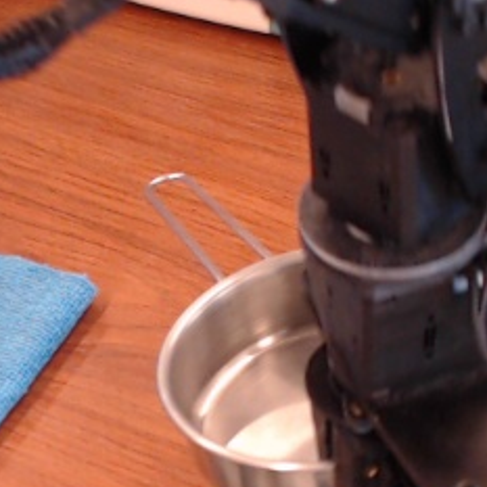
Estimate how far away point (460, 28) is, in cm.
20.7
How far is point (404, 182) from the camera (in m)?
0.238
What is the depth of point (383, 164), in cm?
23.8
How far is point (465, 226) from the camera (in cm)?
25.8
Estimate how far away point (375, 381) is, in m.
0.282
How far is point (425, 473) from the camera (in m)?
0.273
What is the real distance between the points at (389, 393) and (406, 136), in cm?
7.6
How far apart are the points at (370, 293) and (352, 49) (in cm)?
5.0
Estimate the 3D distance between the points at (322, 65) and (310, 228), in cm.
3.5
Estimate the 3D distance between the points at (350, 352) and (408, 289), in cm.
3.1
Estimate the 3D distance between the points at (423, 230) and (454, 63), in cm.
4.6
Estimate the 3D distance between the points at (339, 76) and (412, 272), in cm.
4.1
